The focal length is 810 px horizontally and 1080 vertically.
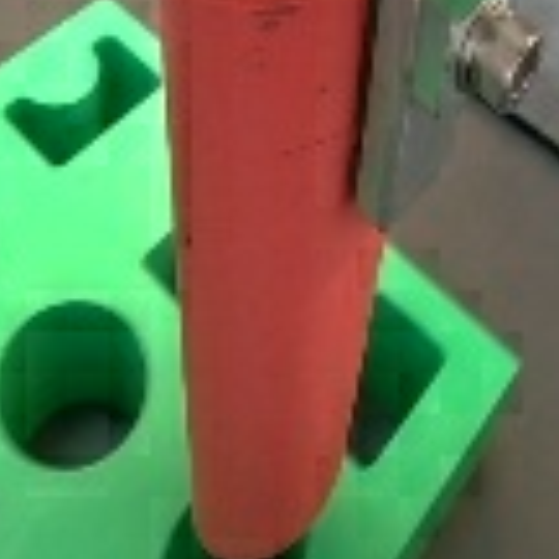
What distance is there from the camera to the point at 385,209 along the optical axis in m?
0.13

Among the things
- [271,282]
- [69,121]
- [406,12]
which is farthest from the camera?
[69,121]

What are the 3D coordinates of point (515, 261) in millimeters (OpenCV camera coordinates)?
(112, -7, 390)

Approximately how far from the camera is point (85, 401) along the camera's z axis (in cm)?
32.7

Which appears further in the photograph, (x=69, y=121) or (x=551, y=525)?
(x=69, y=121)

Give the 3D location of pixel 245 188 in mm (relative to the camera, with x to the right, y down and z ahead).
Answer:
(-6, -11, 135)

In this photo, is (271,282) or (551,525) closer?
(271,282)

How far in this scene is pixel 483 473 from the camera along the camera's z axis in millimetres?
332

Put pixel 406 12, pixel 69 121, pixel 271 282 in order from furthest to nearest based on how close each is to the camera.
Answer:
pixel 69 121, pixel 271 282, pixel 406 12

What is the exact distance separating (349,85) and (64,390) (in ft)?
0.73

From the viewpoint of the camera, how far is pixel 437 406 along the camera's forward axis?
28.6 centimetres

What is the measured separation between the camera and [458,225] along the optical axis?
39.8 centimetres

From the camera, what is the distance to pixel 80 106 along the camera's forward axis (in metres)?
0.35

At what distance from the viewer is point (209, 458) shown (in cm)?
18.6

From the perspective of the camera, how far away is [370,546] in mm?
257

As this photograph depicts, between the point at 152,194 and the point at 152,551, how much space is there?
11.5 centimetres

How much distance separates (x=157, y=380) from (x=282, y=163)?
6.28 inches

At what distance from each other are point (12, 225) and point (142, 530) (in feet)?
0.36

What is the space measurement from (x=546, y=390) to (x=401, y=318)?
3.46 inches

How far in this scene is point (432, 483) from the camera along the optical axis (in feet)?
0.89

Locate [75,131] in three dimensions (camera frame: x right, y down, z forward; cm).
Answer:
(-9.0, -4.9, 35.2)

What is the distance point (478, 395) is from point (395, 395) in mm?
46
